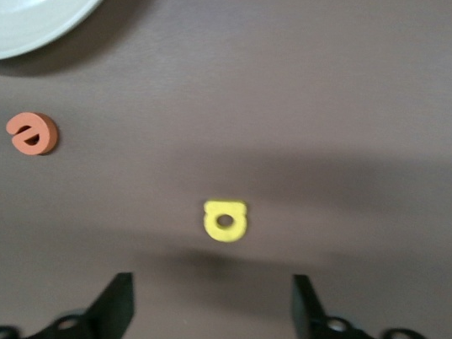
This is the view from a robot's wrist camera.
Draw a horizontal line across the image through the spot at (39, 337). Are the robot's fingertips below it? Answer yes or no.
no
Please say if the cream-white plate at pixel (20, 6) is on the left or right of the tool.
left
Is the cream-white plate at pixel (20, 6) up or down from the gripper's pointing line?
up
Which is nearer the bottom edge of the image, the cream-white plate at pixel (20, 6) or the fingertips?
the fingertips
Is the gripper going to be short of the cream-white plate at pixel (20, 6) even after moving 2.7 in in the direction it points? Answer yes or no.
no
